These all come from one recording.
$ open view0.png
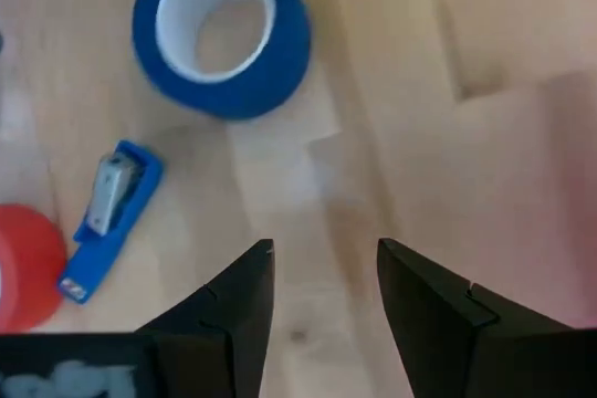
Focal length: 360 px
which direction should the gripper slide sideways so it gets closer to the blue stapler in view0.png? left
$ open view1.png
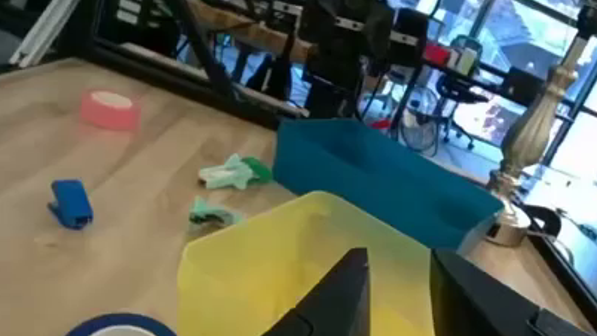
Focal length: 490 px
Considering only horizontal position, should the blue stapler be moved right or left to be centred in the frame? right
